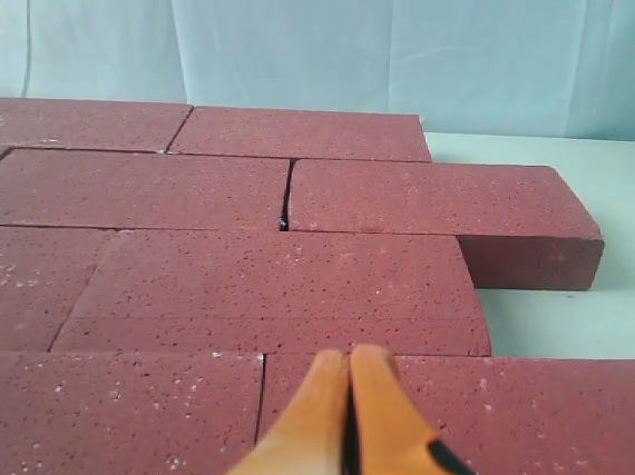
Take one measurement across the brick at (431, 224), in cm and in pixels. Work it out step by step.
True span ≈ 23.0 cm
Endpoints: (288, 220), (598, 229)
Apparent span = √((598 - 288)² + (229 - 220)²) = 310 px
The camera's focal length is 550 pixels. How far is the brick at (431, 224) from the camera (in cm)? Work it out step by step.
Depth = focal length · true span / apparent span = 550 · 23.0 / 310 = 40.8 cm
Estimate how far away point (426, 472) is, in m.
0.073
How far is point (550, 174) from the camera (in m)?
0.481
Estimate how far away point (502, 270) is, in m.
0.415
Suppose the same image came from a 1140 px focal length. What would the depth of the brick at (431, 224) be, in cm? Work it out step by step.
Depth = focal length · true span / apparent span = 1140 · 23.0 / 310 = 84.6 cm
